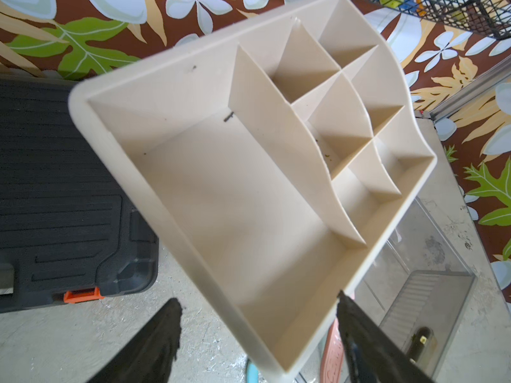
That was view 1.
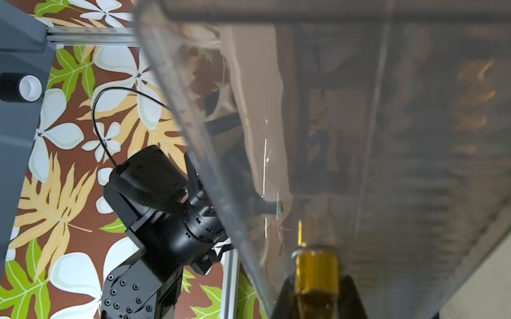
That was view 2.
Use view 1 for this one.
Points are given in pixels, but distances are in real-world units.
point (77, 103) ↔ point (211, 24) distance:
340mm.
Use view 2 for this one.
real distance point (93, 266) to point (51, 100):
426mm.
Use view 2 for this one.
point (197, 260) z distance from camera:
365mm.
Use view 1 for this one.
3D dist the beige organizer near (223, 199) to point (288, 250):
56mm.
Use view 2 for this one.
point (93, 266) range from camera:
828mm.
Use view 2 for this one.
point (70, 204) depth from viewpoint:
862mm.
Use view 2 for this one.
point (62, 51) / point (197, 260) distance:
832mm.
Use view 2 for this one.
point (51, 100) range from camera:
917mm.
